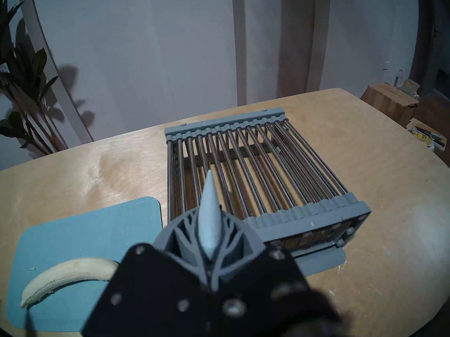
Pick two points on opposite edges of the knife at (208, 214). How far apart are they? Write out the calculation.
Real size: about 1.3 cm
Edges: (198, 214), (221, 214)
Size in pixels = 221 - 198 = 23 px
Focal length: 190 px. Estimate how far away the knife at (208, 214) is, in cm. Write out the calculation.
Depth = focal length * real size / size in pixels = 190 * 1.3 / 23 = 10.7 cm
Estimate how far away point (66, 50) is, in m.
1.187
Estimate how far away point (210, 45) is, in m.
1.271
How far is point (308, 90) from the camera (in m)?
1.810
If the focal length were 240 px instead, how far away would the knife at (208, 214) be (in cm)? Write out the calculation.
Depth = focal length * real size / size in pixels = 240 * 1.3 / 23 = 13.6 cm
